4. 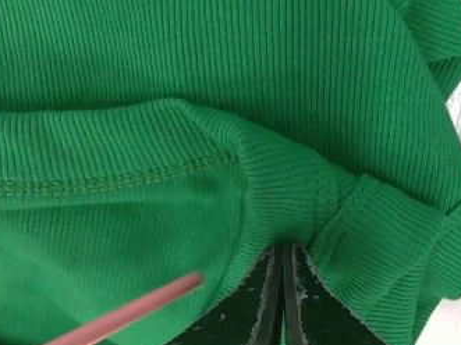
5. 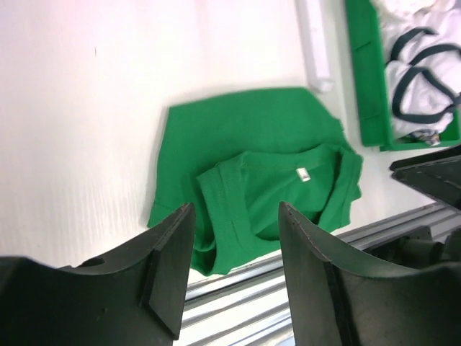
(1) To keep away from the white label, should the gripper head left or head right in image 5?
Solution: left
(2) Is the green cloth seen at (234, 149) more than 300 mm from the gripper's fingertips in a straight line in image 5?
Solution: no
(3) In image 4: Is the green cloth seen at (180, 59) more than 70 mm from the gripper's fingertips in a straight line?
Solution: no
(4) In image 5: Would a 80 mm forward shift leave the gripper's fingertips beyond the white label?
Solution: no
